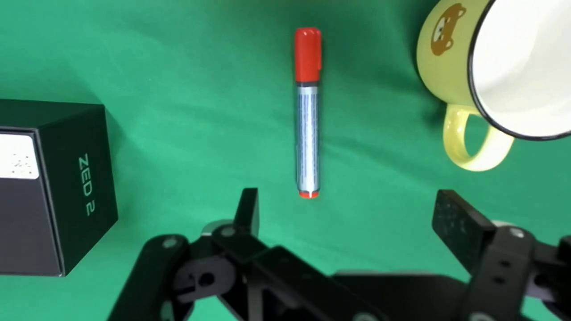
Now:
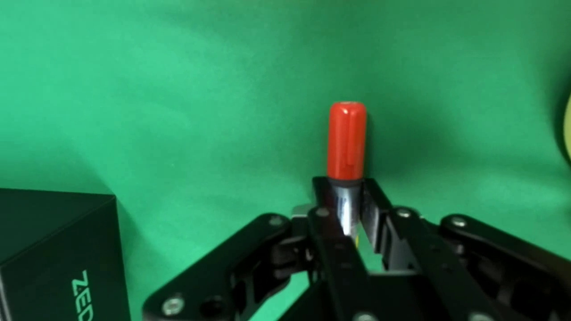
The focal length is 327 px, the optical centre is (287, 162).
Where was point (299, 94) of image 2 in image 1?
[243, 26]
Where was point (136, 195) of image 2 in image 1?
[120, 105]
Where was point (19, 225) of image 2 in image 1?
[37, 114]
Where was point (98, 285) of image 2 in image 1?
[95, 170]
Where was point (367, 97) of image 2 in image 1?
[291, 29]
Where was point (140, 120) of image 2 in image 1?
[123, 43]
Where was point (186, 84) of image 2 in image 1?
[158, 15]
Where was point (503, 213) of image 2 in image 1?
[384, 114]
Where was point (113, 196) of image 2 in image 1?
[102, 105]
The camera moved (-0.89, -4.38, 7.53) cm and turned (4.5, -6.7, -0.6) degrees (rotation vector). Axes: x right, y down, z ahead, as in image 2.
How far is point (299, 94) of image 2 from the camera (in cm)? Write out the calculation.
In image 1: (243, 26)
Lens distortion: small
Corrected for the turn = (243, 26) rotated by (-4.5, 6.7, 0.6) degrees = (283, 56)
Shift in y = 56 − 94 = -38 px
Pixels from centre = 56 − 162 = -106 px
Depth = (focal length × move down − pixels from centre × move ahead) / shift = (327 × (-4.38) − (-106) × 7.53) / (-38) = (-1432.26 − (-798.18)) / (-38) = -634.08 / (-38) = 16.7 cm
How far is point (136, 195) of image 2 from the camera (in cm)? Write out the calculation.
In image 1: (120, 105)
Lens distortion: small
Corrected for the turn = (120, 105) rotated by (-4.5, 6.7, 0.6) degrees = (168, 132)
Shift in y = 132 − 195 = -63 px
Pixels from centre = 132 − 162 = -30 px
Depth = (focal length × move down − pixels from centre × move ahead) / shift = (327 × (-4.38) − (-30) × 7.53) / (-63) = (-1432.26 − (-225.9)) / (-63) = -1206.36 / (-63) = 19.1 cm
